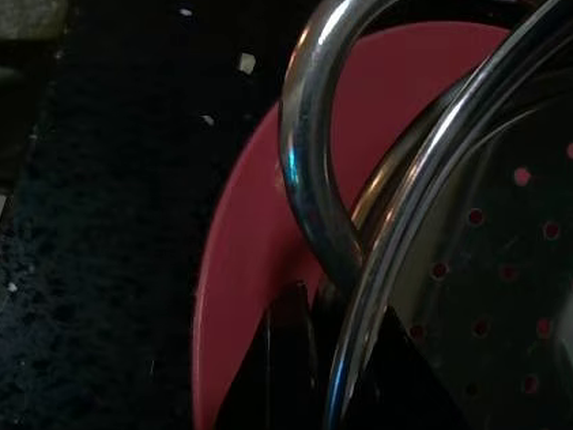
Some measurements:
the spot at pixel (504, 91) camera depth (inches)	2.7
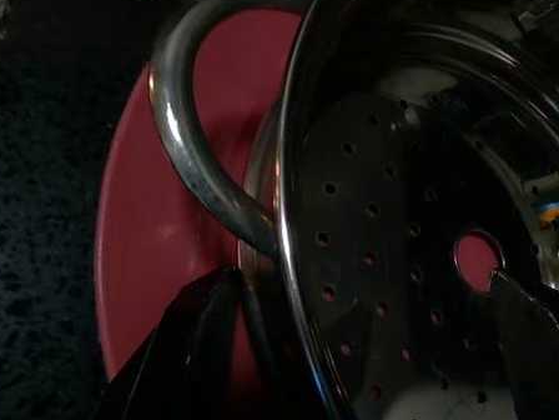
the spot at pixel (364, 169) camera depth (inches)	6.0
